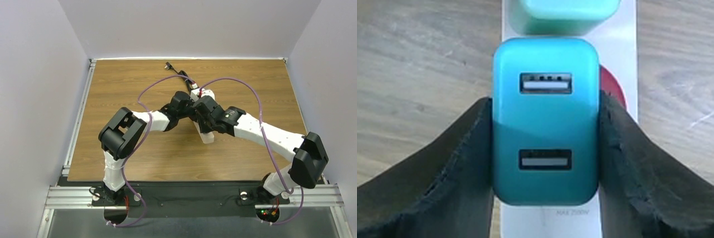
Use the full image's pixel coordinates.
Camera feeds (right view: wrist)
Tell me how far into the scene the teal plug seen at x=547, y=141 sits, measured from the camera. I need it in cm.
About 12.0 cm.
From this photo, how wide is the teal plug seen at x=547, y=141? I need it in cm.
About 2.4 cm, judging by the image.
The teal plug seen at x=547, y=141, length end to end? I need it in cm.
Maybe 3.9 cm.
